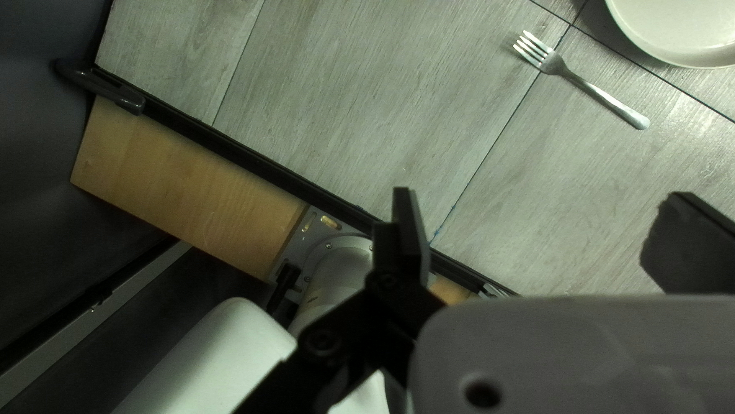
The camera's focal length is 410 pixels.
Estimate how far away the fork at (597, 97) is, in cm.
46.6
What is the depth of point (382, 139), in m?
0.49
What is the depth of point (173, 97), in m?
0.50
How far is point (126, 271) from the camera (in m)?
0.70
